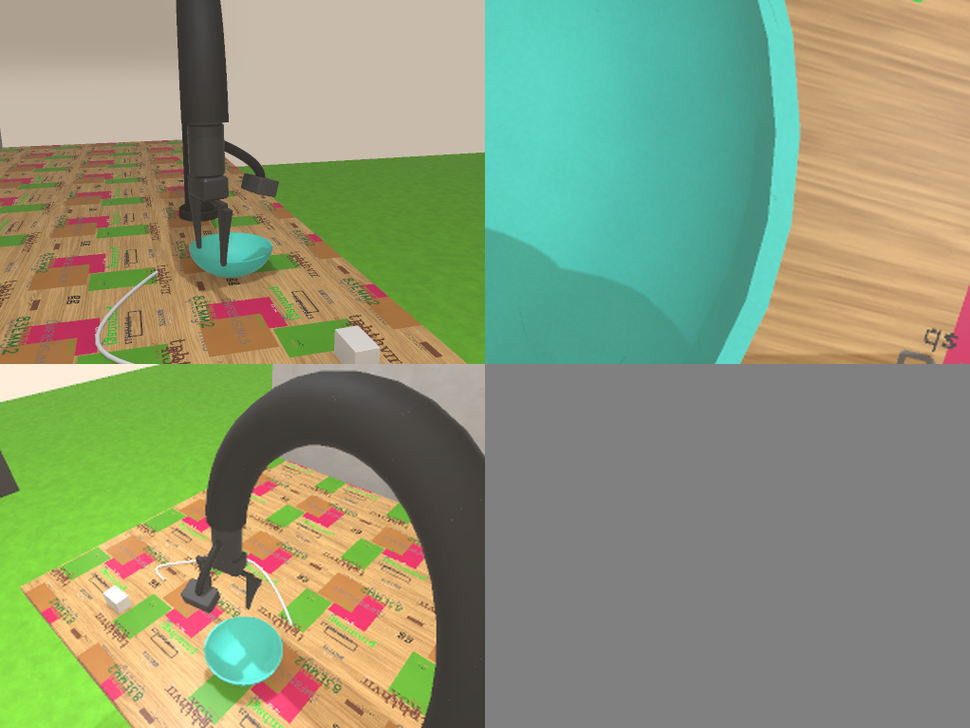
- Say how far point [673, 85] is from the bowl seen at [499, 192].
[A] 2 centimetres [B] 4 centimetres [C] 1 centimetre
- B
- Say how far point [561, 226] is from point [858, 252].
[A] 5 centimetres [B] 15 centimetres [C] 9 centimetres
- A
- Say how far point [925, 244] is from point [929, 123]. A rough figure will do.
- 2 centimetres.
